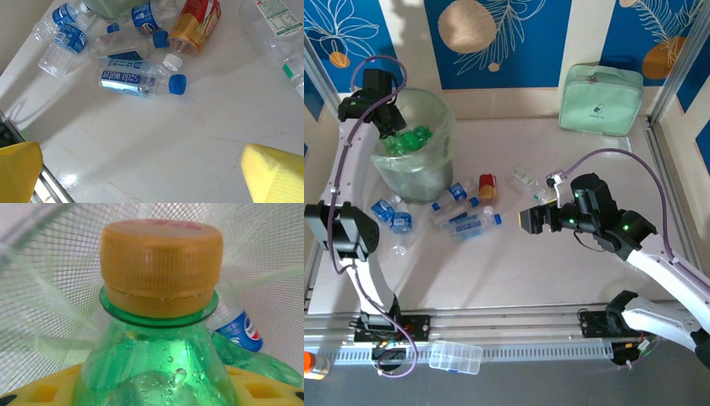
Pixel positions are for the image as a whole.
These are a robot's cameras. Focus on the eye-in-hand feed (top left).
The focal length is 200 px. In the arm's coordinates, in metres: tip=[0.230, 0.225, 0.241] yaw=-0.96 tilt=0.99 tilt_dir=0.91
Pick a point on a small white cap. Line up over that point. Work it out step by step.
Small white cap: pixel (173, 61)
Going straight down, the gripper lands at: (207, 170)
Error right in the picture ≈ -0.027 m
Error up in the picture ≈ 0.162 m
Picture right, in the arm's axes = (cos(yaw), sin(yaw)) = (cos(-0.96), sin(-0.96)) = (0.574, -0.819)
Picture up, in the arm's axes = (-sin(yaw), cos(yaw)) = (0.819, 0.574)
Move = error right * picture right + error up * picture up = -0.027 * (0.574, -0.819) + 0.162 * (0.819, 0.574) = (0.117, 0.115) m
Goal = tip + move = (0.230, 0.225) + (0.117, 0.115) = (0.347, 0.340) m
Length of the move = sqrt(0.117^2 + 0.115^2) = 0.164 m
Lined up before the move (within 0.02 m)? 0.164 >= 0.02, so no
